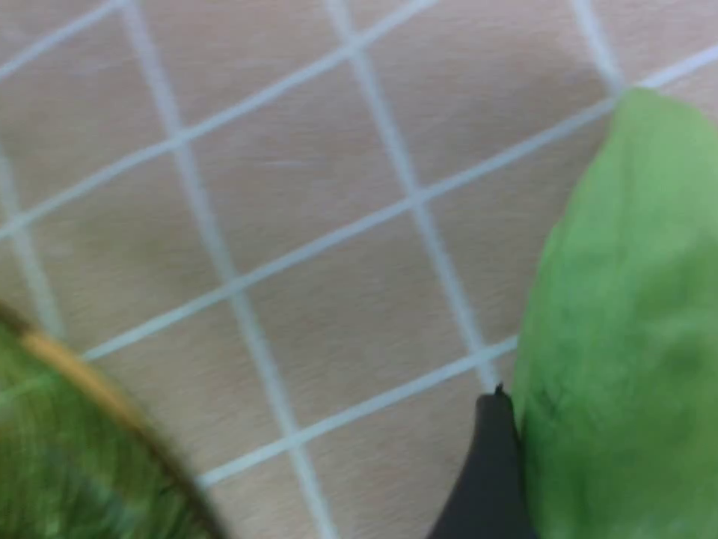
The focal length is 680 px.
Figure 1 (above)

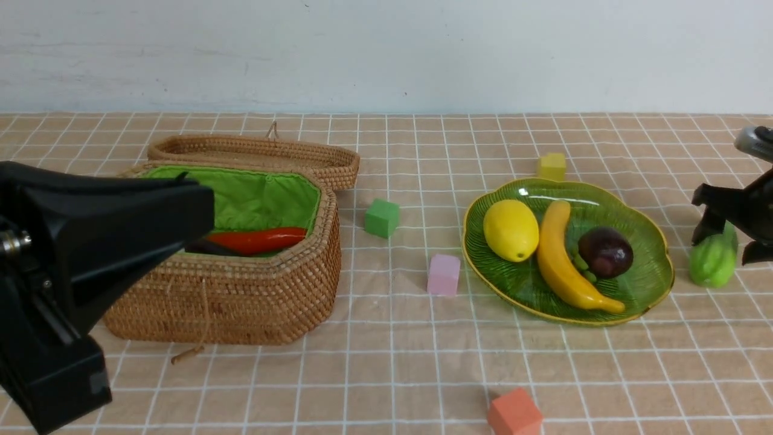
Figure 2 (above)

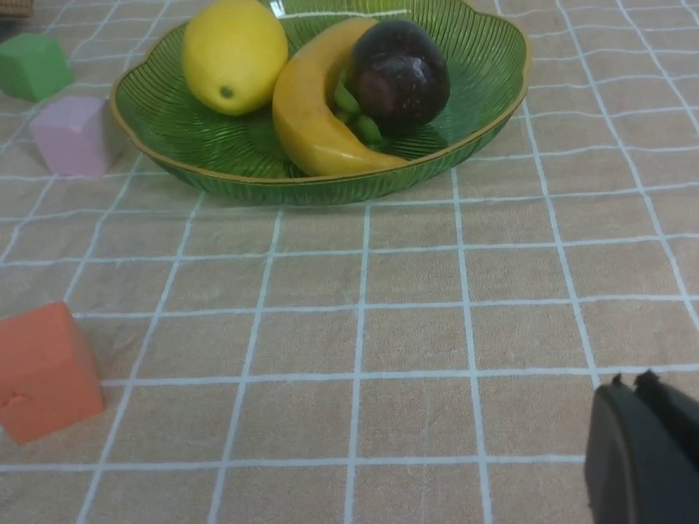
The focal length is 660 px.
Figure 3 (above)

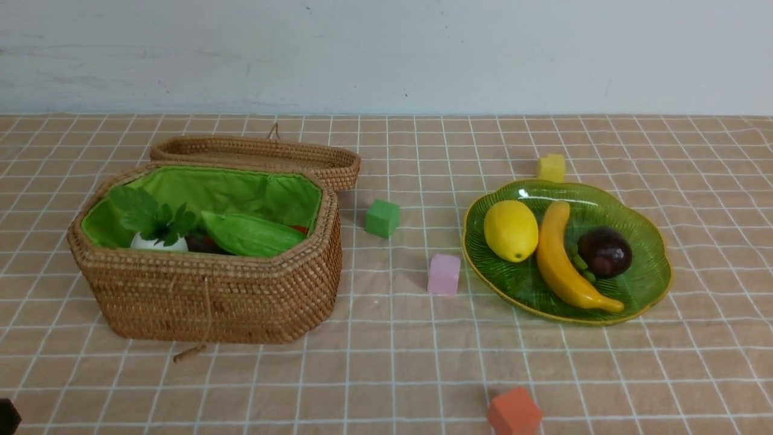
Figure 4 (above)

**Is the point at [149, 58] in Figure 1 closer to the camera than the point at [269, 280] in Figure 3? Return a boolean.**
True

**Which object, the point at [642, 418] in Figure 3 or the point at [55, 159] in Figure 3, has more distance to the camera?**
The point at [55, 159] in Figure 3

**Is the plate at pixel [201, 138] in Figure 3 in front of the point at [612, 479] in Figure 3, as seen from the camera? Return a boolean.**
False

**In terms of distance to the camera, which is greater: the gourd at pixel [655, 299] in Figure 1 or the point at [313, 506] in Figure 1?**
The point at [313, 506] in Figure 1

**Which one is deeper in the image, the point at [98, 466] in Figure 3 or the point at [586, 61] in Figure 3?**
The point at [586, 61] in Figure 3

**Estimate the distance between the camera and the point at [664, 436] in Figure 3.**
90 mm

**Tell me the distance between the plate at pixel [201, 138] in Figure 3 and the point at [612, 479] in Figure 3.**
363 mm

